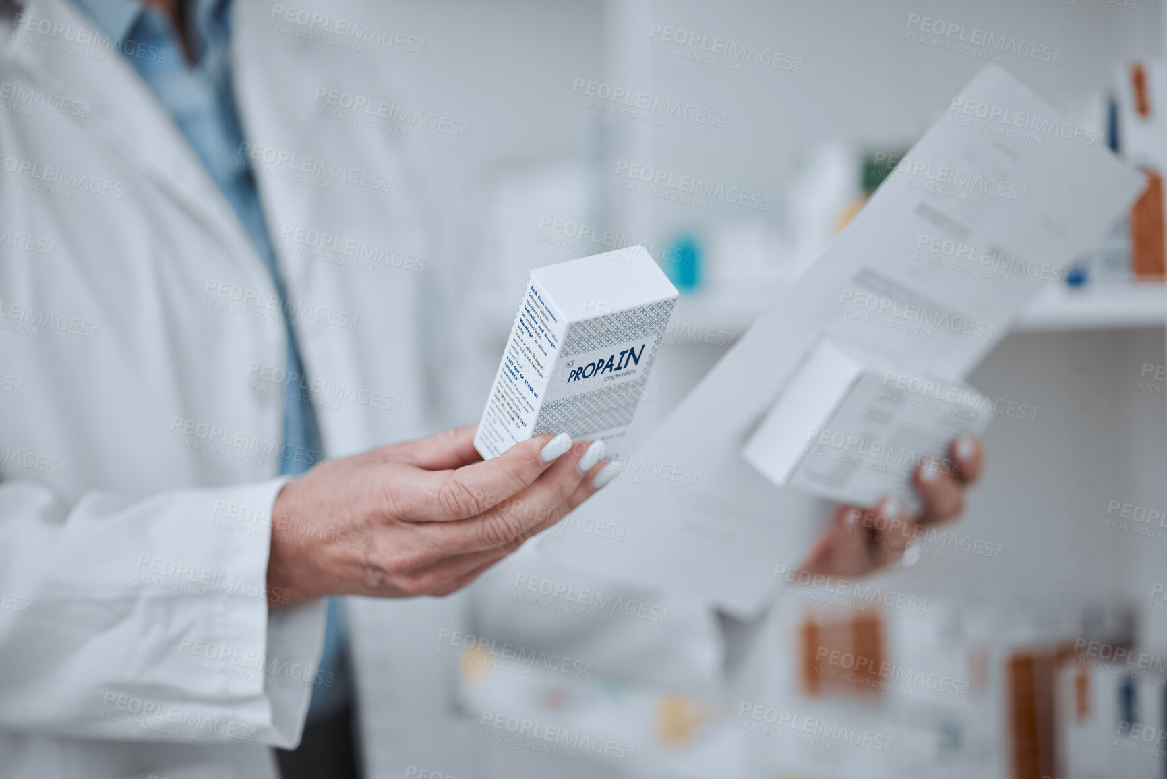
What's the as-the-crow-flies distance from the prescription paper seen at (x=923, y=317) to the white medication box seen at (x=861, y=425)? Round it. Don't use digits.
six centimetres
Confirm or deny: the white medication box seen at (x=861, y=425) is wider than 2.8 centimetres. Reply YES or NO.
YES
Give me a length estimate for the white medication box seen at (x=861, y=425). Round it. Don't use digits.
ten centimetres
